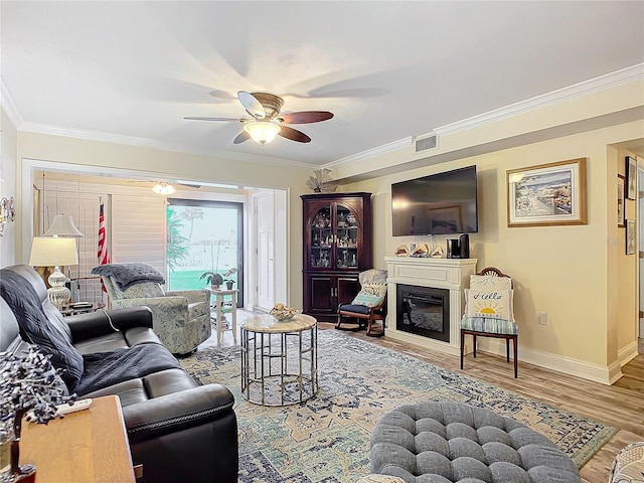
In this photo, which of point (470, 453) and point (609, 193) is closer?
point (470, 453)

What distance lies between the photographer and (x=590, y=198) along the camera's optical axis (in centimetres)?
337

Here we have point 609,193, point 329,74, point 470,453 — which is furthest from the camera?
point 609,193

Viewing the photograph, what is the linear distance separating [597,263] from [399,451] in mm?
2946

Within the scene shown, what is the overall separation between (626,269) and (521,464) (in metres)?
3.30

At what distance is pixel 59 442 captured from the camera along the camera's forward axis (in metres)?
1.06

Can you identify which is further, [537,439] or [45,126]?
[45,126]

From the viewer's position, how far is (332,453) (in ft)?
7.13

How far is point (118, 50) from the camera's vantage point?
95.7 inches

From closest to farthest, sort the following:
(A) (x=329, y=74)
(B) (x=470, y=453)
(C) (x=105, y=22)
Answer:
(B) (x=470, y=453) → (C) (x=105, y=22) → (A) (x=329, y=74)

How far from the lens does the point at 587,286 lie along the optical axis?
11.2ft

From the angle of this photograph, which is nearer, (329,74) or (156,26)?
(156,26)

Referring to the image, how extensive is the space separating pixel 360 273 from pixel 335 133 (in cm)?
220

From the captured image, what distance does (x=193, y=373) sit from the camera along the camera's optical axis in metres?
3.47

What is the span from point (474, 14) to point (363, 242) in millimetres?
3826

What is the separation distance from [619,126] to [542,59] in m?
1.24

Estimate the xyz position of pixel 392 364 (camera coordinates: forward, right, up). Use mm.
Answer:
(3713, 720, -1250)

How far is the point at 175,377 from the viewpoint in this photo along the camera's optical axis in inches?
81.5

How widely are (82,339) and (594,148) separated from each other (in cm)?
482

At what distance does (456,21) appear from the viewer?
2125mm

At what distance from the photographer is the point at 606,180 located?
10.7 feet

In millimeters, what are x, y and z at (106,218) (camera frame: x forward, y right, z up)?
(5926, -3494, 367)

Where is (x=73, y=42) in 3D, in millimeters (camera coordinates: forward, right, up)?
(2336, -1583, 1268)
